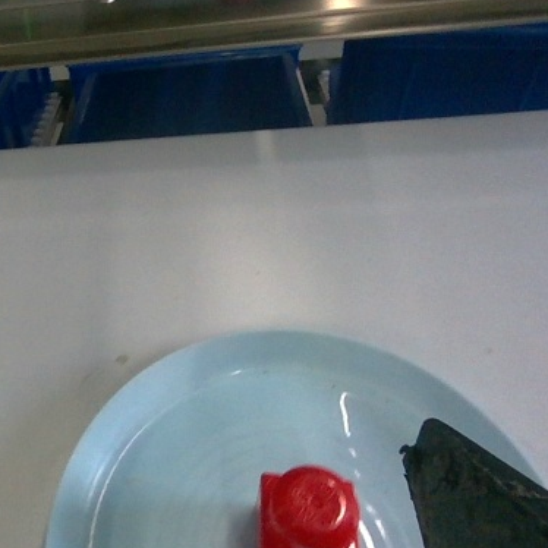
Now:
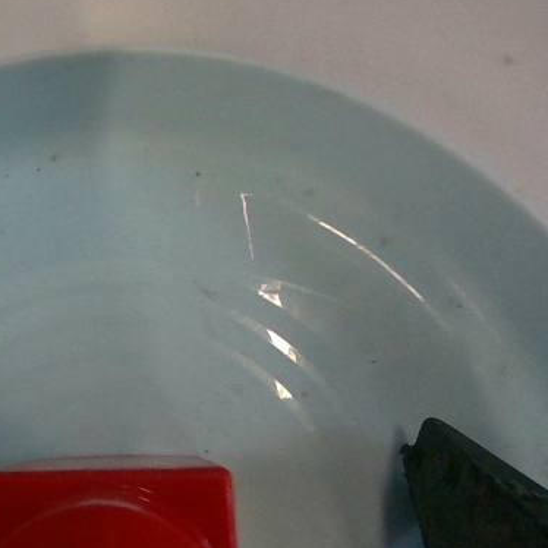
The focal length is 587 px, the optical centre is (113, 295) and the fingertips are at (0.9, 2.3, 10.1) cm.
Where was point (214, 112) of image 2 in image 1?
[343, 359]
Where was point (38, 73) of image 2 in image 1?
[265, 337]
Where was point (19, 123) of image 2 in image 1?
[252, 355]
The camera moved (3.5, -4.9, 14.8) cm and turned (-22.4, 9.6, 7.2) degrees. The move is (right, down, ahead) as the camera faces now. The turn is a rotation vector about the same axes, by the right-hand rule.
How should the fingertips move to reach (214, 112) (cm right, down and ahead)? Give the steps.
Match in image 1: (343, 359)
Lens distortion: small, but the shift is too small to rely on once the turn is undone
Estimated depth: about 11.8 cm
Right of the camera = (x - centre x) * depth / focal length = (214 - 113) * 11.8 / 587 = 2.0 cm
Down from the camera = (y - centre y) * depth / focal length = (112 - 295) * 11.8 / 587 = -3.7 cm
Offset = (right, down, depth) - fingertips = (2.0, -3.7, 11.8) - (0.9, 2.3, 10.1) = (1.1, -6.0, 1.7) cm
Between the fingers? no
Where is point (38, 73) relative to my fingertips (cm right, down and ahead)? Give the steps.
Match in image 1: (265, 337)
Lens distortion: small
With the camera's turn undone = (265, 337) rotated by (22.4, -9.6, -7.2) degrees = (157, 89)
Parallax in x = 157 - 38 = 119 px
Pixels from centre = 157 - 113 = 44 px
Depth = (focal length * move right - pixels from centre * move ahead) / parallax = (587 * 3.5 - 44 * 14.8) / 119 = (2054.5 - 651.2) / 119 = 1403.3 / 119 = 11.8 cm
Right of the camera = (x - centre x) * depth / focal length = (38 - 113) * 11.8 / 587 = -1.5 cm
Down from the camera = (y - centre y) * depth / focal length = (73 - 295) * 11.8 / 587 = -4.5 cm
Offset = (right, down, depth) - fingertips = (-1.5, -4.5, 11.8) - (0.9, 2.3, 10.1) = (-2.4, -6.8, 1.7) cm
Between the fingers? no
